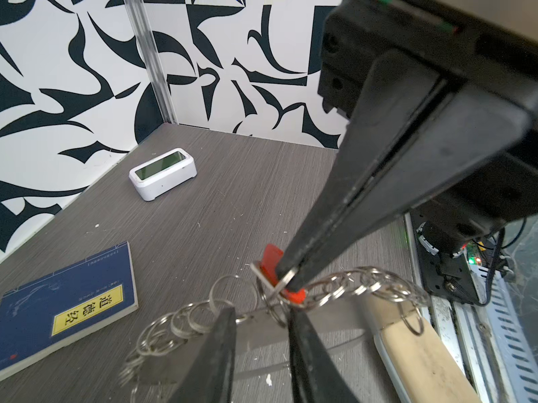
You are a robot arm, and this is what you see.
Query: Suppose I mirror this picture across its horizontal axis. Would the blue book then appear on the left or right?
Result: Left
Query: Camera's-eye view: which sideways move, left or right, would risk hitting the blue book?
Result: Left
